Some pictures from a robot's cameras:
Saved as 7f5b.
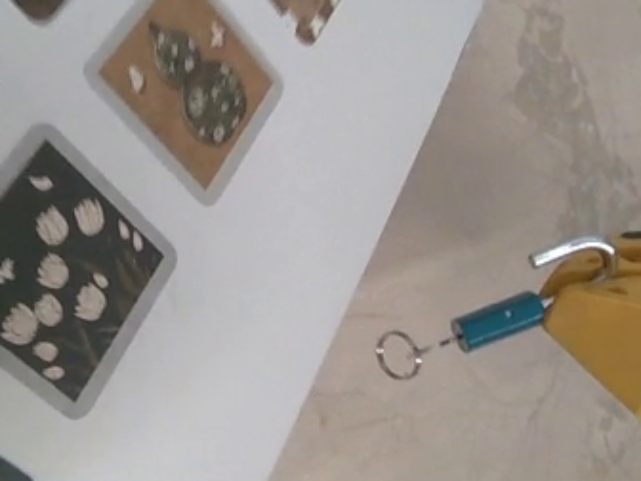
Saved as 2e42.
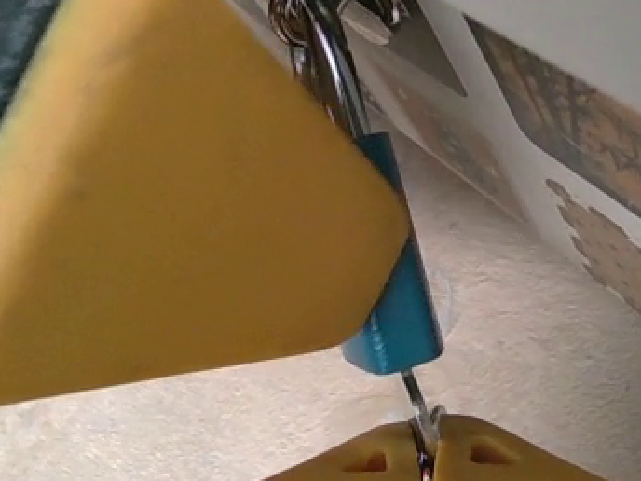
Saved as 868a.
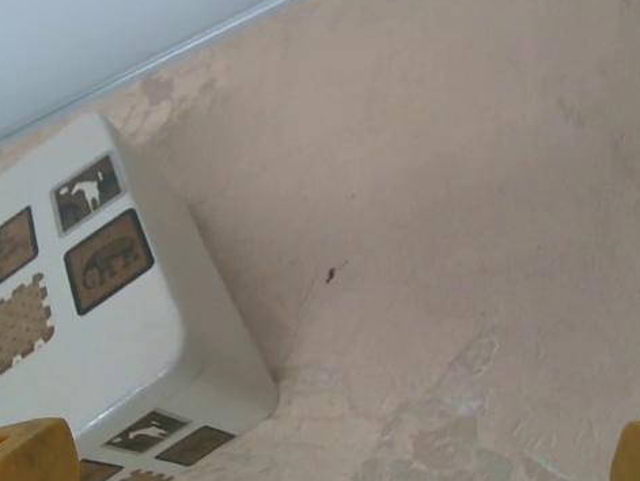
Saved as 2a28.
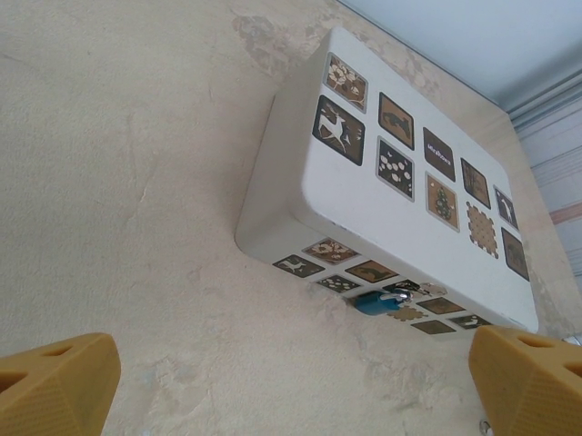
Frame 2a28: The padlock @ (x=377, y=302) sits 26.4 cm from the camera.
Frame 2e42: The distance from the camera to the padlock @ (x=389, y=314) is 7.5 cm.
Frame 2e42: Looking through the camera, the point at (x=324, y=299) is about 6.8 cm away.
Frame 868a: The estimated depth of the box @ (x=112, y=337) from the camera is 21.0 cm.
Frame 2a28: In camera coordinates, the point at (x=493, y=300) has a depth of 25.6 cm.
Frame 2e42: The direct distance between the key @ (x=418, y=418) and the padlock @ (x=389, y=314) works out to 2.3 cm.
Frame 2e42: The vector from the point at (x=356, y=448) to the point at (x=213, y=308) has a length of 3.4 cm.
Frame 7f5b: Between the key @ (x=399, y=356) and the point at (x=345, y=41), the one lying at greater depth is the key @ (x=399, y=356).
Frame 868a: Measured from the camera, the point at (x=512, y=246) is 25.4 cm away.
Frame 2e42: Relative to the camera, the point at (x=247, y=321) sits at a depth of 6.3 cm.
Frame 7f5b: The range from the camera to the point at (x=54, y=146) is 12.7 cm.
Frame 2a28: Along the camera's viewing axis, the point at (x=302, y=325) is 25.5 cm out.
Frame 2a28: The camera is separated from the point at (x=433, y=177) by 27.0 cm.
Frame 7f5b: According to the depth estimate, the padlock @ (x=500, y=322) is 23.0 cm from the camera.
